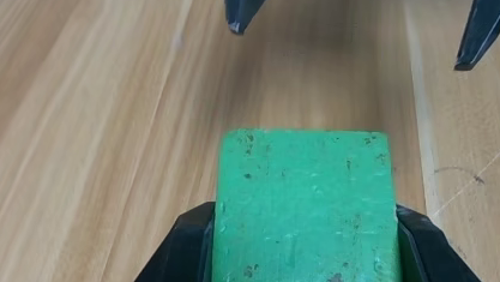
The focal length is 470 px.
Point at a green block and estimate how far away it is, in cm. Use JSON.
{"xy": [307, 250], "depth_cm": 9.5}
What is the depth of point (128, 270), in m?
0.195
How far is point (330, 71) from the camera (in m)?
0.265
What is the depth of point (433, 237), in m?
0.098
